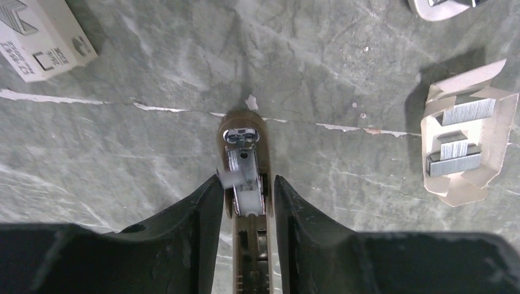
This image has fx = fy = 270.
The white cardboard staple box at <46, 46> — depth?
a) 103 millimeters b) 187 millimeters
a
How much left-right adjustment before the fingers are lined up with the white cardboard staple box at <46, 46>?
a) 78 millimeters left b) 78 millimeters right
a
